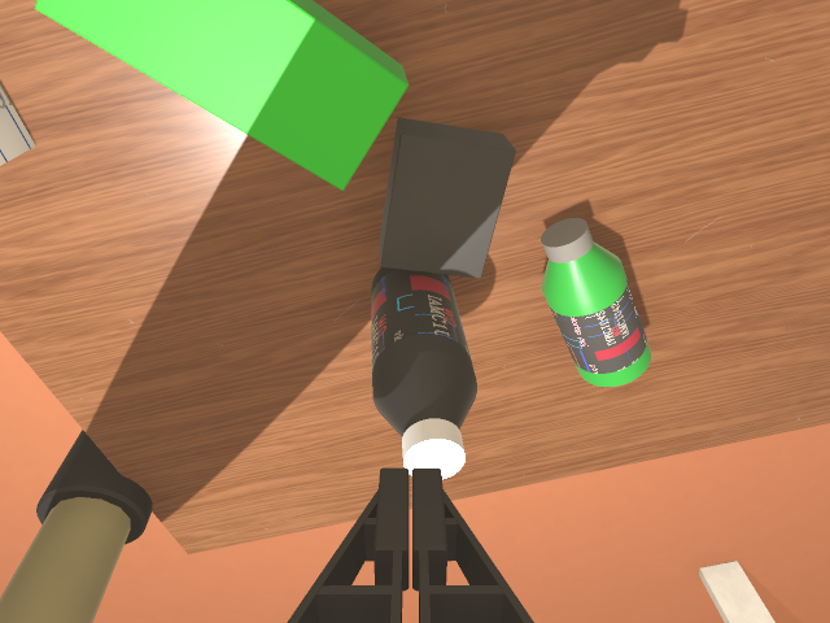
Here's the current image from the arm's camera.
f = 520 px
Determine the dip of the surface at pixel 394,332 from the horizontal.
roughly 90 deg
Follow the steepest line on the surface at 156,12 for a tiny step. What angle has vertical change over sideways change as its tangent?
roughly 0 deg
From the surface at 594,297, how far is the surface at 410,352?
roughly 5.2 inches
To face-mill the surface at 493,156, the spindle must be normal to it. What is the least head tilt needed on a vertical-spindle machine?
roughly 1 deg
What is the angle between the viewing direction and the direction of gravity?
roughly 34 deg
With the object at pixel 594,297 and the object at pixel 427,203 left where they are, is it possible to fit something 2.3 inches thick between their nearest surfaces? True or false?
false
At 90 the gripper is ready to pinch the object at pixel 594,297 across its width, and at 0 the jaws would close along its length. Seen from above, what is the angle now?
roughly 62 deg
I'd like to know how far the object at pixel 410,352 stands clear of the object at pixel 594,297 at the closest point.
roughly 2.4 inches
